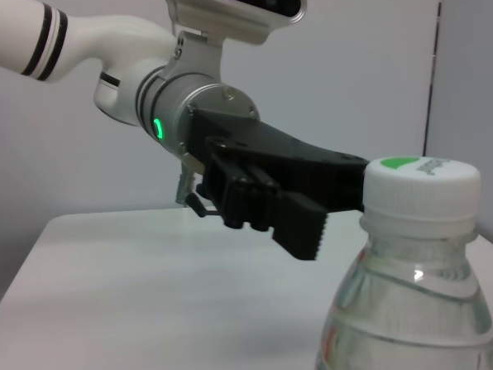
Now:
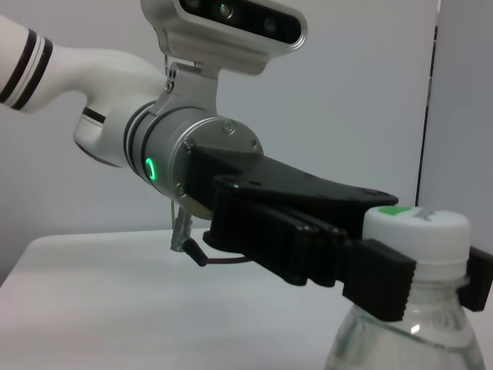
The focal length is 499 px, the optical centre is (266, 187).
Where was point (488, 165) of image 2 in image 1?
[488, 141]
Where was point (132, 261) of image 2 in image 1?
[144, 231]
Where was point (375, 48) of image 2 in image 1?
[381, 26]
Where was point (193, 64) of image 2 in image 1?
[200, 33]
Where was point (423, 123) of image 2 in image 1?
[428, 101]
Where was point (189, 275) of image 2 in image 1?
[197, 243]
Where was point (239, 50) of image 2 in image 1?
[242, 21]
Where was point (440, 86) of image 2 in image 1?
[444, 64]
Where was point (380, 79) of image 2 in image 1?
[386, 57]
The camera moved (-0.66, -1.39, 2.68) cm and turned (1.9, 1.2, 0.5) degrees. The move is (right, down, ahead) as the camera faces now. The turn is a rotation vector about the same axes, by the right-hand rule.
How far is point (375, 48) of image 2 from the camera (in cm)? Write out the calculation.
Match in image 1: (381, 26)
Lens distortion: small
Without the rotation = (381, 26) rotated by (-1.9, -1.2, -0.5) degrees = (368, 44)
Parallax in x = 368 − 375 = -7 px, too small to triangulate
Estimated depth ≈ 75.9 cm
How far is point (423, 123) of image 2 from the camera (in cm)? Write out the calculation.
Match in image 1: (428, 101)
Lens distortion: small
Without the rotation = (428, 101) rotated by (-1.9, -1.2, -0.5) degrees = (415, 117)
Parallax in x = 415 − 423 = -8 px, too small to triangulate
Estimated depth ≈ 81.6 cm
